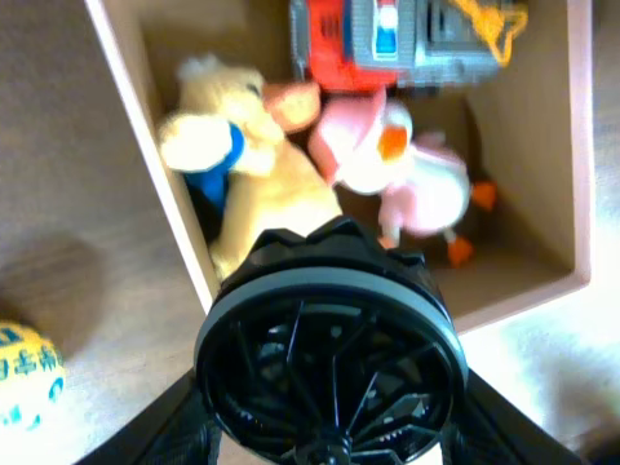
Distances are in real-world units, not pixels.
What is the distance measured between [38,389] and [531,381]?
1.207 feet

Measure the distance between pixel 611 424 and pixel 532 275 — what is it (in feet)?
0.976

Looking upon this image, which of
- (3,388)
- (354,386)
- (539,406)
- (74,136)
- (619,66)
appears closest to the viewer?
(354,386)

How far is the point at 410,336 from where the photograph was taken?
0.239 feet

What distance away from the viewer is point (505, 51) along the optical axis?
191mm

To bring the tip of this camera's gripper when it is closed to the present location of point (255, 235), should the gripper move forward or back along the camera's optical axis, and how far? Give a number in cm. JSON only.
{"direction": "forward", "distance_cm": 10.5}

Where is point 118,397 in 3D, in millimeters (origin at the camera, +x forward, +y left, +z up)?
(283, 126, -109)

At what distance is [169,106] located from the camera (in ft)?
0.773

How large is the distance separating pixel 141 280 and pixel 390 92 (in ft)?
0.619

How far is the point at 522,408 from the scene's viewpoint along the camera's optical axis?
368 mm

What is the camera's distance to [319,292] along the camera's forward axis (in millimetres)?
72

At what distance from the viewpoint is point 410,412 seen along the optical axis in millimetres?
78

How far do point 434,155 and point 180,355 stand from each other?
207 millimetres

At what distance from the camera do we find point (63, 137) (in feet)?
0.772

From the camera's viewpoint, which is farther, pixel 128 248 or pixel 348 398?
pixel 128 248

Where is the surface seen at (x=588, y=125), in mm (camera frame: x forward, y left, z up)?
(184, -128, 49)

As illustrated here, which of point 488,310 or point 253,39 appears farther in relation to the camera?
point 253,39

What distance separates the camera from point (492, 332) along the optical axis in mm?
334

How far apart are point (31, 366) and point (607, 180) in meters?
0.405

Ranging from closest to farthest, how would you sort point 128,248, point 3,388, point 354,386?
point 354,386 → point 3,388 → point 128,248

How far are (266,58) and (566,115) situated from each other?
16.1 centimetres

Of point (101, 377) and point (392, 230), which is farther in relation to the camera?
point (101, 377)

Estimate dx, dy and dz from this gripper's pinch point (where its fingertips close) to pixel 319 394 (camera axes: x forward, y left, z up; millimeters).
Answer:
(-20, 3, 5)

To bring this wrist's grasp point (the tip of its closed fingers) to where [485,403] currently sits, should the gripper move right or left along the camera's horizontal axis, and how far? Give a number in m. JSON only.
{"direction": "right", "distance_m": 0.025}

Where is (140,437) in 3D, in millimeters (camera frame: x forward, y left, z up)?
(63, 25, -30)

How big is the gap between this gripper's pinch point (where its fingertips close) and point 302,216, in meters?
0.116

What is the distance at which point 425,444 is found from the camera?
0.080 meters
